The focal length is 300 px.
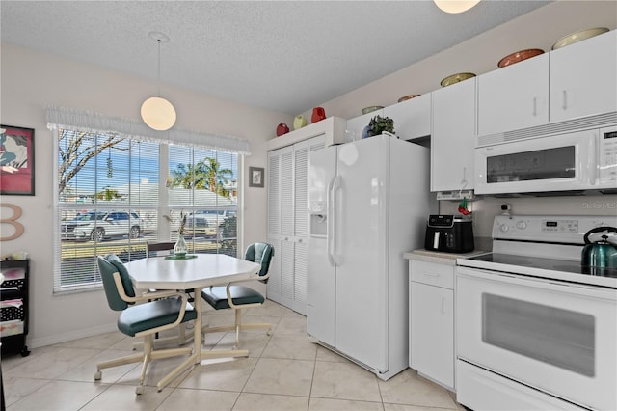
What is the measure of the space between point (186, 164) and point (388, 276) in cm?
268

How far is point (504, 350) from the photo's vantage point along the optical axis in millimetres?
1706

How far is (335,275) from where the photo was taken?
101 inches

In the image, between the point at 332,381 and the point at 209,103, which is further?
the point at 209,103

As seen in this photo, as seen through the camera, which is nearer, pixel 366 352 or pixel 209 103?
pixel 366 352

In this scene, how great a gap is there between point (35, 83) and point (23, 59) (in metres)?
0.21

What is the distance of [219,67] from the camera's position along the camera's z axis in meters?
2.98

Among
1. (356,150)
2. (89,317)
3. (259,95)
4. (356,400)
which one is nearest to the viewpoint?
(356,400)

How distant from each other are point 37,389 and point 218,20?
292 cm

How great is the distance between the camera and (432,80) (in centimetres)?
279

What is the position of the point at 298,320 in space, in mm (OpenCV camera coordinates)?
(-114, 1302, 3359)

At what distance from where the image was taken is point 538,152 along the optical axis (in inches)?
72.3

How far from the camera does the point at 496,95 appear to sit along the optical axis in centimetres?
202

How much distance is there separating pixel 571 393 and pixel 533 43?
225 centimetres

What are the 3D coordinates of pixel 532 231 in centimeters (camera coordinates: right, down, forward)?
(154, 18, 205)

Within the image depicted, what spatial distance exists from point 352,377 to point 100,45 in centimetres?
347

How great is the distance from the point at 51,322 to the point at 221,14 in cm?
307

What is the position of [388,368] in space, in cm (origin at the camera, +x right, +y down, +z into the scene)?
(59, 120, 219)

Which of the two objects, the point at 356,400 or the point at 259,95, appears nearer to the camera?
the point at 356,400

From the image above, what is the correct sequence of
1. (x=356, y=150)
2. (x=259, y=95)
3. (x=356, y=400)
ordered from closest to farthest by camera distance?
(x=356, y=400)
(x=356, y=150)
(x=259, y=95)

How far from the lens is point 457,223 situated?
2.15 metres

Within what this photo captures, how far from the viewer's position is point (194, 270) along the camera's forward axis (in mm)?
2307

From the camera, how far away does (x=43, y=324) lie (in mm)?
2703
